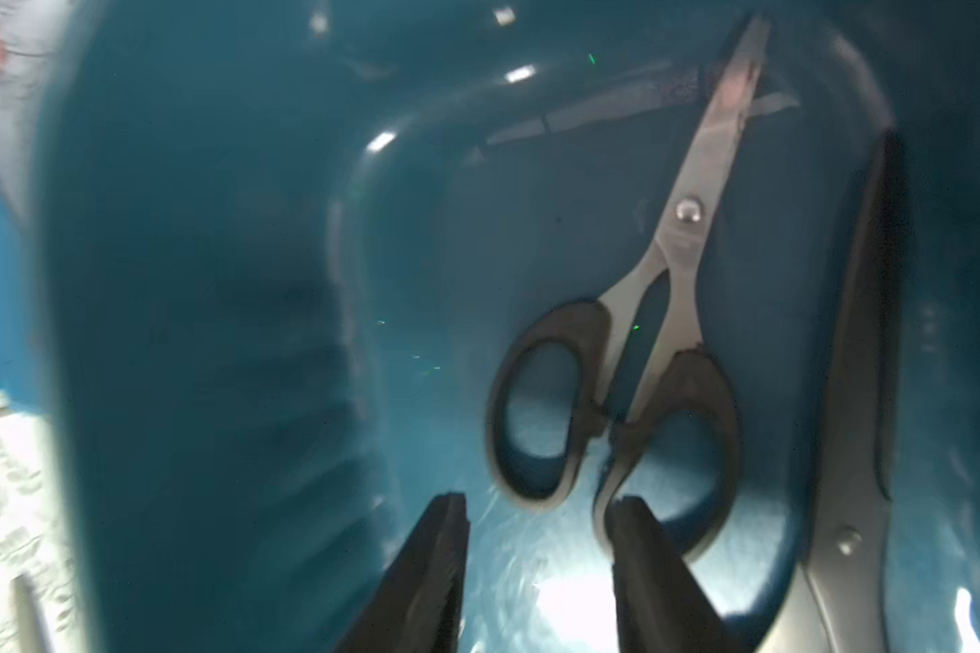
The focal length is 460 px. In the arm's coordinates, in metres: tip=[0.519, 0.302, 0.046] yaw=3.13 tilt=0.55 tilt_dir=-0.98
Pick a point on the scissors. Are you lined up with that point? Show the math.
Scissors: at (683, 382)
Spot straight below the gripper: (573, 466)
Gap right in the image ≈ 0.028 m
Gap up in the image ≈ 0.024 m
Image right, in the arm's axes = (cos(yaw), sin(yaw)) = (cos(3.13), sin(3.13)) = (-1.000, 0.012)
Image up, in the arm's axes = (-sin(yaw), cos(yaw)) = (-0.012, -1.000)
Move = gap right × image right + gap up × image up = 0.028 × (-1.000, 0.012) + 0.024 × (-0.012, -1.000) = (-0.028, -0.024) m
Target = tip + move = (0.519, 0.302) + (-0.028, -0.024) = (0.491, 0.278) m
Distance to move = √((-0.028)² + (-0.024)²) = 0.037 m
Lined up (within 0.02 m)? 0.037 ≥ 0.02, so no
